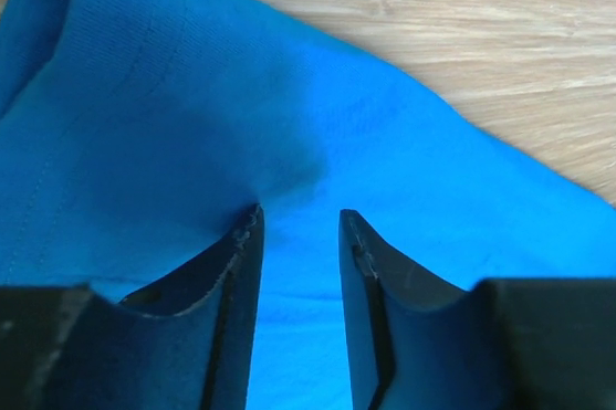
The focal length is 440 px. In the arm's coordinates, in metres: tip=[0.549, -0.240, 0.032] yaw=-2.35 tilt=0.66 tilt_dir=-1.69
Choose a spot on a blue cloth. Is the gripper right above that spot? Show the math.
Blue cloth: at (145, 102)
Where the gripper would land: (289, 201)
Offset right in the image: about -0.044 m
Offset up in the image: about 0.048 m
Image right, in the arm's axes = (cos(yaw), sin(yaw)) = (cos(-2.35), sin(-2.35)) = (-0.703, -0.711)
Image up, in the arm's axes = (-sin(yaw), cos(yaw)) = (0.711, -0.703)
Move = offset right * image right + offset up * image up = -0.044 * (-0.703, -0.711) + 0.048 * (0.711, -0.703) = (0.065, -0.002) m
Target = tip + move = (0.549, -0.240) + (0.065, -0.002) = (0.614, -0.242) m
Distance to move = sqrt(0.065^2 + (-0.002)^2) = 0.065 m
Lined up (within 0.02 m)? 0.065 >= 0.02, so no
